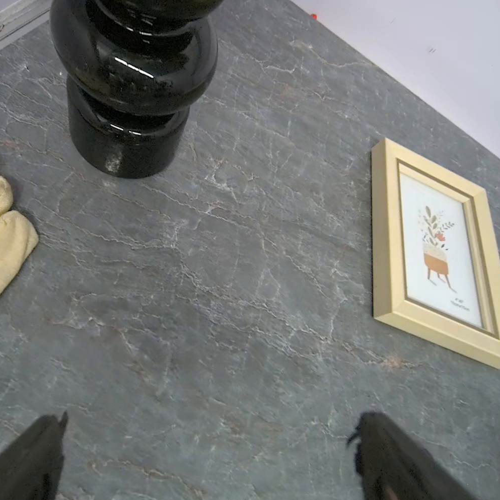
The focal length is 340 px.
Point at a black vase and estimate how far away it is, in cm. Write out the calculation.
Pixel: (134, 39)
Opposite edges: (51, 30), (215, 68)
Apparent size = sqrt((215 - 51)**2 + (68 - 30)**2) = 168 px
True size ~ 10.0 cm
Distance = focal length * true size / apparent size = 340 * 10.0 / 168 = 20.2 cm
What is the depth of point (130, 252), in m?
0.252
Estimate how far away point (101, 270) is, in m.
0.241
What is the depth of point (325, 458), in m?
0.239
